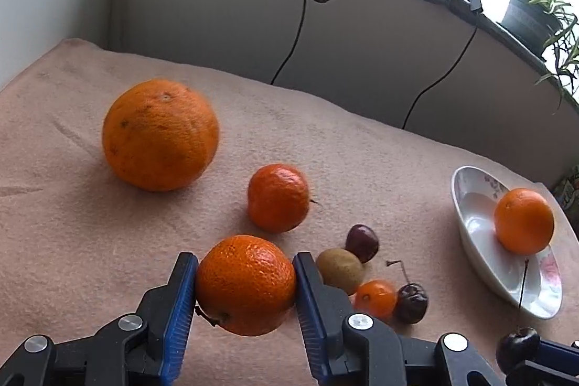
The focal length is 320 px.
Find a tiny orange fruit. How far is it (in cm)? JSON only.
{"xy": [279, 191], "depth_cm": 17.9}
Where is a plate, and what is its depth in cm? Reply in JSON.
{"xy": [474, 191], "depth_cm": 27.2}
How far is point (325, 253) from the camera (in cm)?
17.4
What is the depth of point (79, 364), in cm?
6.5
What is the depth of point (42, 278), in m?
0.13
